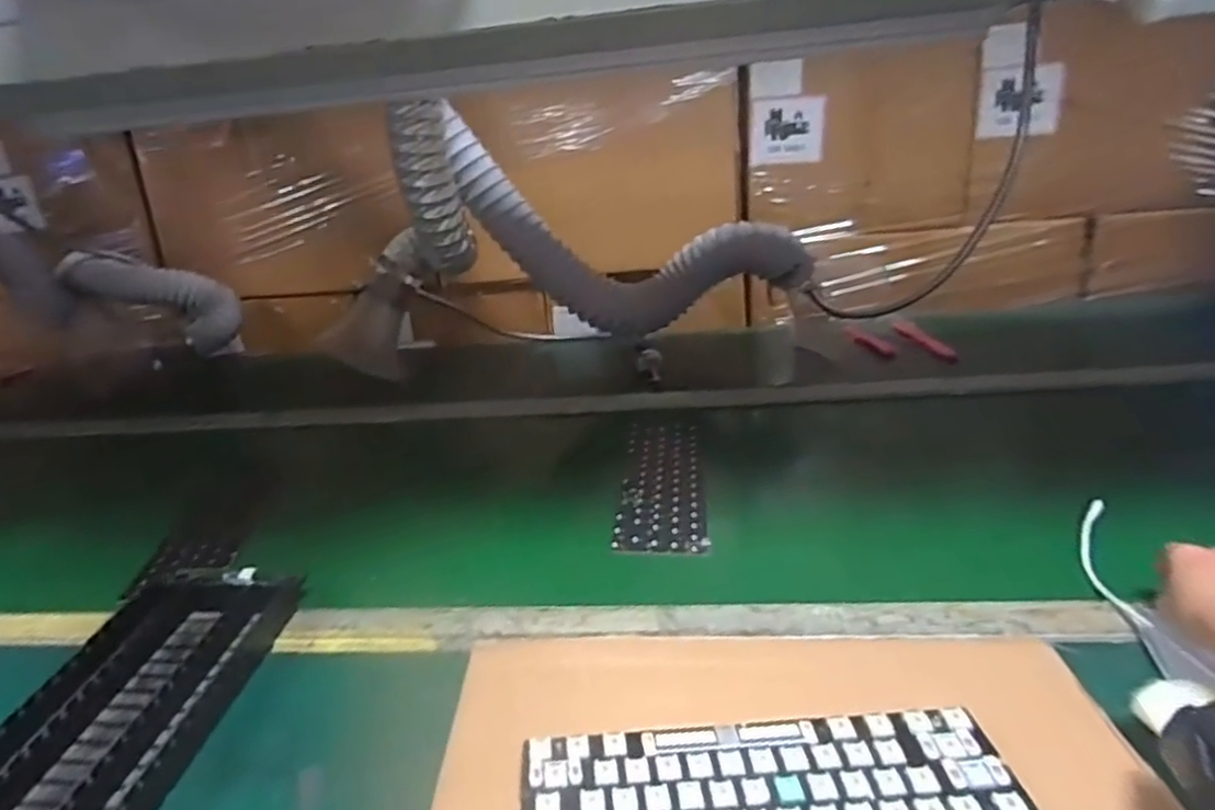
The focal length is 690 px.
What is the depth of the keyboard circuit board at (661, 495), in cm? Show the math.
Endpoints: (661, 417), (661, 555)
Actual span ~ 15.7 cm
Span in pixels = 555 - 417 = 138 px
Distance from the camera = focal length * actual span / span in pixels = 690 * 15.7 / 138 = 78.5 cm
